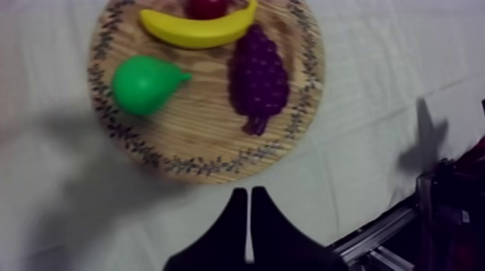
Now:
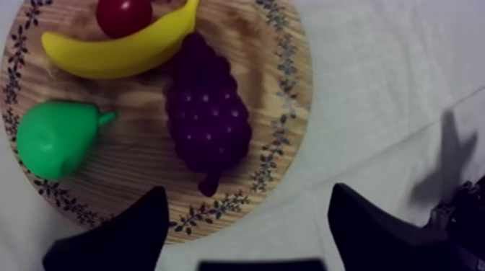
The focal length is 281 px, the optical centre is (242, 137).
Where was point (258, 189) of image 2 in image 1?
[289, 139]
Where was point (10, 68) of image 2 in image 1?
[102, 33]
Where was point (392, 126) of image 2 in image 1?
[379, 105]
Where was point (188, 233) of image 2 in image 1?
[236, 173]
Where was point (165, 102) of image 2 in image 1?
[228, 70]
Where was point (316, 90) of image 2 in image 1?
[327, 74]
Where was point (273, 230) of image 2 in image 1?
[297, 178]
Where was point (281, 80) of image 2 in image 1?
[305, 63]
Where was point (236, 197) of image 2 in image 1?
[274, 143]
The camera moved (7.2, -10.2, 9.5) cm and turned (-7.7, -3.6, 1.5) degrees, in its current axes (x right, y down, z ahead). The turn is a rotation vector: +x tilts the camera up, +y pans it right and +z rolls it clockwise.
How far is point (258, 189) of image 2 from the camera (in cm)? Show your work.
Match in image 1: (289, 139)
Lens distortion: small
With the camera's turn undone = (289, 139) rotated by (7.7, 3.6, -1.5) degrees = (307, 99)
Disparity in y = 99 − 189 = -90 px
Pixels from centre = 99 − 137 = -38 px
Depth = (focal length × move down − pixels from centre × move ahead) / disparity = (281 × (-10.2) − (-38) × 9.5) / (-90) = (-2866.2 − (-361)) / (-90) = -2505.2 / (-90) = 27.8 cm
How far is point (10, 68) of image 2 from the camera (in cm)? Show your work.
Match in image 1: (102, 33)
Lens distortion: too large to triangulate
Depth ≈ 20.6 cm
